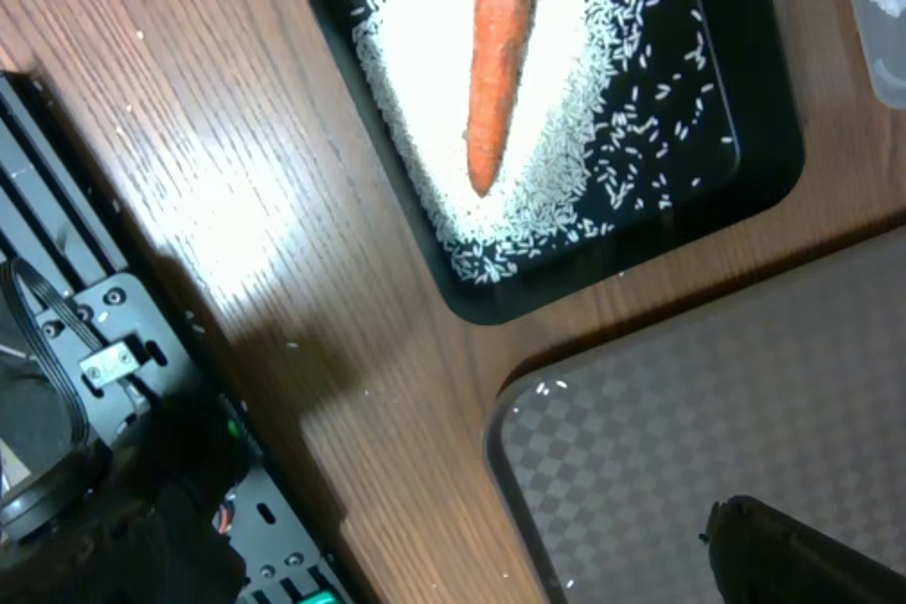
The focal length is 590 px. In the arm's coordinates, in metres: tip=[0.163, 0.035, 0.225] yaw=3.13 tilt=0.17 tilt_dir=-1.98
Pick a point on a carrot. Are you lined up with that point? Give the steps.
Carrot: at (498, 62)
Where the gripper would land: (405, 257)
Offset right in the picture: about 0.043 m
Offset up in the picture: about 0.098 m
Picture right, in the arm's axes = (cos(yaw), sin(yaw)) = (cos(3.13), sin(3.13)) = (-1.000, 0.012)
Picture up, in the arm's axes = (-sin(yaw), cos(yaw)) = (-0.012, -1.000)
Move = offset right * picture right + offset up * picture up = 0.043 * (-1.000, 0.012) + 0.098 * (-0.012, -1.000) = (-0.044, -0.097) m
Goal = tip + move = (0.163, 0.035) + (-0.044, -0.097) = (0.119, -0.062) m
Distance to move = sqrt((-0.044)^2 + (-0.097)^2) = 0.107 m
Lined up (within 0.02 m)? 0.107 >= 0.02, so no
